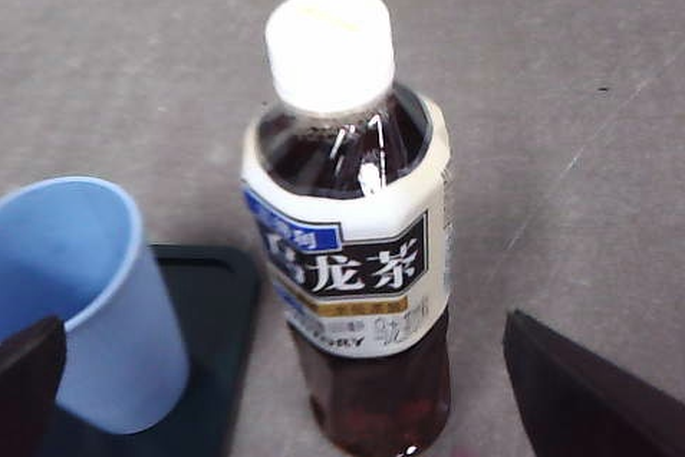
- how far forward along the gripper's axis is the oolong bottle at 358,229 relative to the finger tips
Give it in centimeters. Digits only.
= 4.5
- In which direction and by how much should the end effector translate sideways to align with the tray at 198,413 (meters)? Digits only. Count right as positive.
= -0.041
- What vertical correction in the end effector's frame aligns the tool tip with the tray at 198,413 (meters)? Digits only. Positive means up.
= -0.140
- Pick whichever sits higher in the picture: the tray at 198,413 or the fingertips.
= the fingertips
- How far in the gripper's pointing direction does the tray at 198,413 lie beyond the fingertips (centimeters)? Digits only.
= 14.0
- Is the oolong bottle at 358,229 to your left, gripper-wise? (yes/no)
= no
